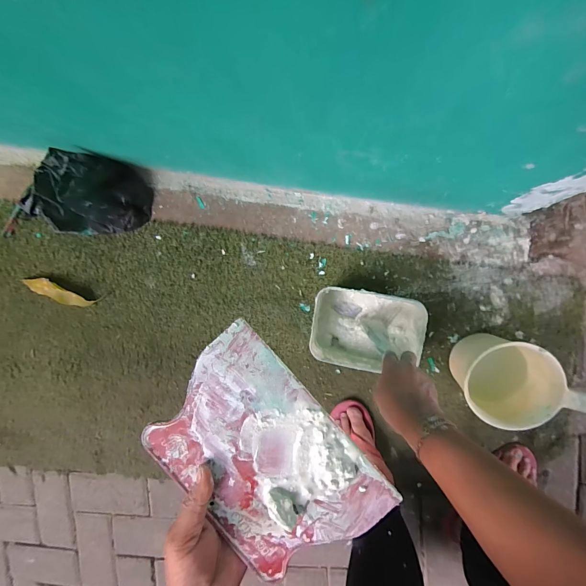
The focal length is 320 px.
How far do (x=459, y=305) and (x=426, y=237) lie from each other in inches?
5.82

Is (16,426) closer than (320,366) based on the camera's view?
No

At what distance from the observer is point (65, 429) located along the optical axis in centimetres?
78.6

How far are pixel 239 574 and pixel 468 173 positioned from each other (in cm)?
50.2

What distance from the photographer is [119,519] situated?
0.81m

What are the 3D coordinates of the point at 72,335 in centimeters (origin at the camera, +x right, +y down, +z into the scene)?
(-52.1, 10.1, 74.3)

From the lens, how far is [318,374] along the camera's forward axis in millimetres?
672

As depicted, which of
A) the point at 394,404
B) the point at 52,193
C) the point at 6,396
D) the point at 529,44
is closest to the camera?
the point at 529,44

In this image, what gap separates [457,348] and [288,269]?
380 millimetres

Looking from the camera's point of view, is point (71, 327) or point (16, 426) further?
point (16, 426)

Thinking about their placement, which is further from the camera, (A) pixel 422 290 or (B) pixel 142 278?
(B) pixel 142 278

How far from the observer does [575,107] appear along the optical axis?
0.23 metres

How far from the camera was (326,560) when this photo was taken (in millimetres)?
753

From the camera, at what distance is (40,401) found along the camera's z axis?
2.608ft

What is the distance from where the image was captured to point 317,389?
2.209ft

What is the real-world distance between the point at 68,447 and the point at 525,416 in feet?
3.30

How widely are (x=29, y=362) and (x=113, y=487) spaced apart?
1.222 feet

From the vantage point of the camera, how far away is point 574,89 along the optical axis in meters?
0.21

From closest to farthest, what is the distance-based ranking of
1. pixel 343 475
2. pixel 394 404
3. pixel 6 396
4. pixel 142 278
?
pixel 343 475
pixel 394 404
pixel 142 278
pixel 6 396

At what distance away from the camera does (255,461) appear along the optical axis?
28.4 centimetres

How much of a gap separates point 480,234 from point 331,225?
0.29m

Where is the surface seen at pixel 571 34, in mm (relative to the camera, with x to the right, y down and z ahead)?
(151, -140, 171)

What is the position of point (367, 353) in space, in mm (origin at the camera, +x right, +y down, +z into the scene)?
(149, 120, 632)
